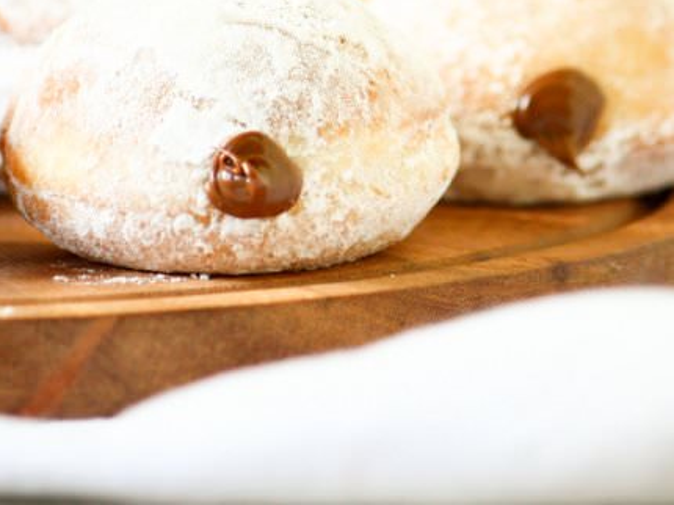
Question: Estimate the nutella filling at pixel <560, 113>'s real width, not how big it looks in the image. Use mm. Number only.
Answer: 19

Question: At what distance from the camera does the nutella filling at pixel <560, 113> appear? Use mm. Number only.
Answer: 468

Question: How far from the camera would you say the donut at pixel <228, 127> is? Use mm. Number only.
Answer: 415

